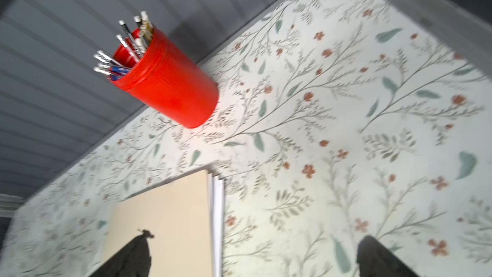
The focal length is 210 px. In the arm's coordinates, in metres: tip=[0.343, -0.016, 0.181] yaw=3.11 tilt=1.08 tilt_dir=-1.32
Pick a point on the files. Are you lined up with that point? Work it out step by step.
Files: pixel (217, 230)
Going straight down, the gripper lands at: (328, 256)
Offset right in the image ≈ -0.150 m
Offset up in the image ≈ 0.033 m
Image right, in the arm's axes = (cos(yaw), sin(yaw)) = (cos(3.11), sin(3.11)) = (-1.000, 0.032)
Image up, in the arm's axes = (-sin(yaw), cos(yaw)) = (-0.032, -1.000)
Move = offset right × image right + offset up × image up = -0.150 × (-1.000, 0.032) + 0.033 × (-0.032, -1.000) = (0.149, -0.038) m
Goal = tip + move = (0.343, -0.016) + (0.149, -0.038) = (0.492, -0.054) m
Distance to move = √(0.149² + (-0.038)²) = 0.154 m
Lined up (within 0.02 m)? 0.154 ≥ 0.02, so no
